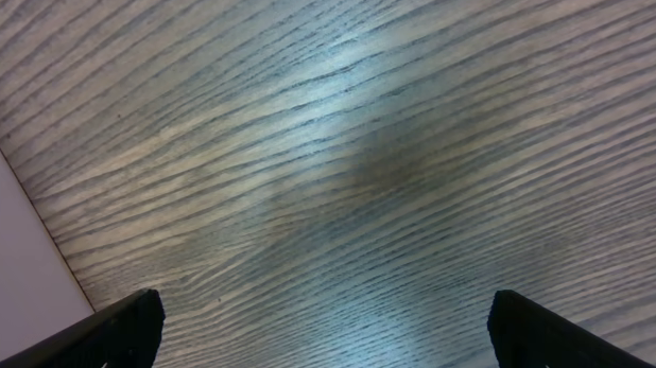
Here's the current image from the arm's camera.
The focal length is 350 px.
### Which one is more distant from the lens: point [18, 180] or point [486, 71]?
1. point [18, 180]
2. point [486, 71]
1.

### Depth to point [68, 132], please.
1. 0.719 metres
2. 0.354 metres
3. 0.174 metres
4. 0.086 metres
3.

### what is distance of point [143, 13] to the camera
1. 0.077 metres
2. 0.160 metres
2.

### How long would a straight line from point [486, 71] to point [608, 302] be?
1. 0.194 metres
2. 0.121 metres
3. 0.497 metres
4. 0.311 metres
2.

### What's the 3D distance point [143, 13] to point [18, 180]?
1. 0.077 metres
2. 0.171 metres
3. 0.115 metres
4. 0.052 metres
3.

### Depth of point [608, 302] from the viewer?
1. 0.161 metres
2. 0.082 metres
1.

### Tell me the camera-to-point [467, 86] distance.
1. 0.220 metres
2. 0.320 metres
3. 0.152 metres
3.

